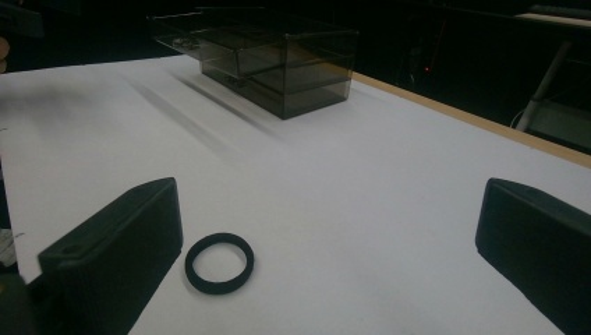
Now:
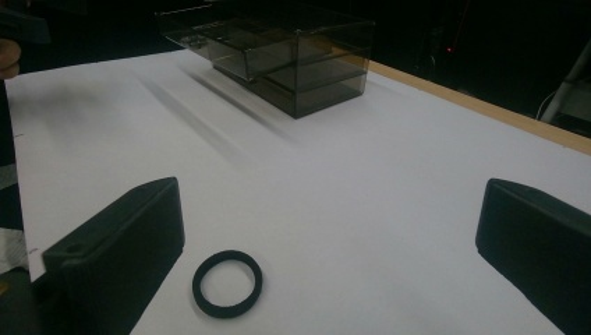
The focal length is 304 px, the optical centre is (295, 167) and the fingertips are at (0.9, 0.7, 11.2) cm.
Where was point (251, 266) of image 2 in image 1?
[242, 248]
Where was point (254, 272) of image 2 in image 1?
[246, 254]
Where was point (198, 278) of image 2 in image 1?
[191, 257]
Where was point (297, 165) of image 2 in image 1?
[286, 160]
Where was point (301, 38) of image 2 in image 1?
[290, 42]
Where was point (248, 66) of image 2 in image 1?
[239, 65]
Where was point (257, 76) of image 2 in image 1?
[247, 76]
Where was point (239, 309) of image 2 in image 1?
[230, 285]
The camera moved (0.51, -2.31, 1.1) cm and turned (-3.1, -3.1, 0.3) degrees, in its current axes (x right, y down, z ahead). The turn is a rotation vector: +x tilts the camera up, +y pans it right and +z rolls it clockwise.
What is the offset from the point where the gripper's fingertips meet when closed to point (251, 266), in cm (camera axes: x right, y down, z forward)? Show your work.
Match in image 1: (242, 248)
Lens distortion: small
Corrected for the turn = (242, 248) rotated by (3.1, 3.1, -0.3) degrees = (260, 230)
Parallax in y = 230 − 266 = -36 px
Pixels from centre = 230 − 167 = 63 px
Depth = (focal length × move down − pixels from centre × move ahead) / parallax = (304 × (-2.31) − 63 × 1.1) / (-36) = (-702.24 − 69.3) / (-36) = -771.54 / (-36) = 21.4 cm
Right of the camera = (x − centre x) × depth / focal length = (251 − 295) × 21.4 / 304 = -3.1 cm
Down from the camera = (y − centre y) × depth / focal length = (266 − 167) × 21.4 / 304 = 7.0 cm
From the fingertips = (right, down, depth) − fingertips = (-3.1, 7.0, 21.4) − (0.9, 0.7, 11.2) = (-4.0, 6.3, 10.2) cm
Would the fingertips close on that exact spot? no
